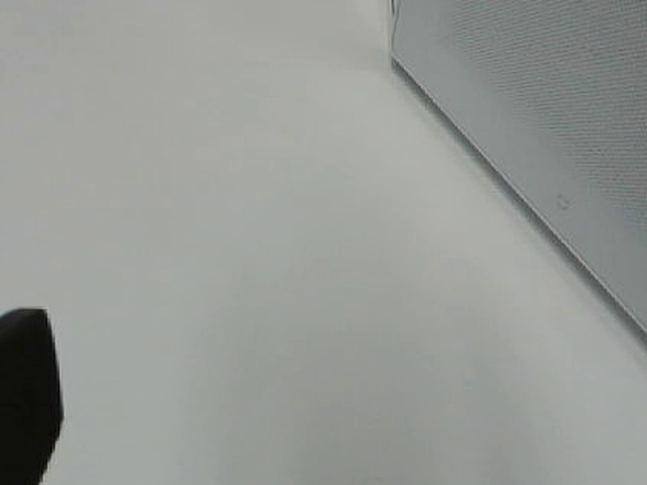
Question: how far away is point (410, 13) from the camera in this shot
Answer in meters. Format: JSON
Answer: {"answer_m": 0.480}

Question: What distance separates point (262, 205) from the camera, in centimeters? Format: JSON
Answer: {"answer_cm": 44.7}

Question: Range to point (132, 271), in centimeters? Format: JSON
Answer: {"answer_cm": 41.4}

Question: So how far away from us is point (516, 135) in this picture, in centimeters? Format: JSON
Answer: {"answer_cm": 43.5}

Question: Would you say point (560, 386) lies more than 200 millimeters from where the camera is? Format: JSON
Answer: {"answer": true}

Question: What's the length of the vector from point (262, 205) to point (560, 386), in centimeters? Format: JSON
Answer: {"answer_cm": 19.2}

